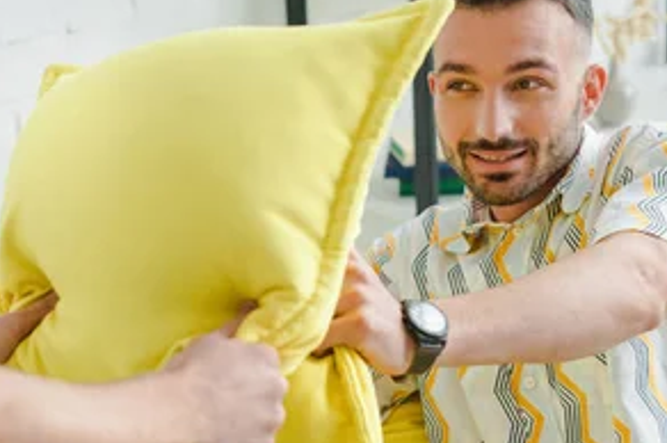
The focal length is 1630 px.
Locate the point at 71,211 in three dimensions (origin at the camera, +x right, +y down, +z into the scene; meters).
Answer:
(-0.22, -0.01, 1.39)

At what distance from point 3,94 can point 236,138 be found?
4.73ft

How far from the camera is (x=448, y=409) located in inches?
75.6

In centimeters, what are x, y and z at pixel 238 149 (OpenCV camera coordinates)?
(-8, -6, 133)

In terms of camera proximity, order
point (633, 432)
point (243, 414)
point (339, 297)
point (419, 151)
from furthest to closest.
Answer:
1. point (419, 151)
2. point (633, 432)
3. point (339, 297)
4. point (243, 414)

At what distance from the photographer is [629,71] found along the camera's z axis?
3.79 m

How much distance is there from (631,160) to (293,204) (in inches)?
26.7

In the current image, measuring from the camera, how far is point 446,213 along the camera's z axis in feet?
6.69

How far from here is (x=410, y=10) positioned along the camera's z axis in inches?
55.7

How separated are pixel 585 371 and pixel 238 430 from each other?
2.30 feet

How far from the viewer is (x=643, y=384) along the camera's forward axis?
1818 millimetres

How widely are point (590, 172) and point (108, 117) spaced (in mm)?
741

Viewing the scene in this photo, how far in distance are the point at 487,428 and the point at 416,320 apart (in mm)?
391

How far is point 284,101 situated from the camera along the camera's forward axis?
135 cm

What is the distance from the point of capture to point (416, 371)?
154cm

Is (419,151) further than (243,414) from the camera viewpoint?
Yes

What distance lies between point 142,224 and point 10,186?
23cm

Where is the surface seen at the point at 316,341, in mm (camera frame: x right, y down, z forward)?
(-14, 99, 1343)

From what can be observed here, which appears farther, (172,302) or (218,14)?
(218,14)

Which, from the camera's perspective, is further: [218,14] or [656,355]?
[218,14]

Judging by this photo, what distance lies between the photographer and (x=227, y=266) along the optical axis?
1.33 m

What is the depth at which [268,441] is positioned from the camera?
1.24 meters

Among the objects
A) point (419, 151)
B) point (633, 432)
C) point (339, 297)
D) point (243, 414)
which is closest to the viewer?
point (243, 414)
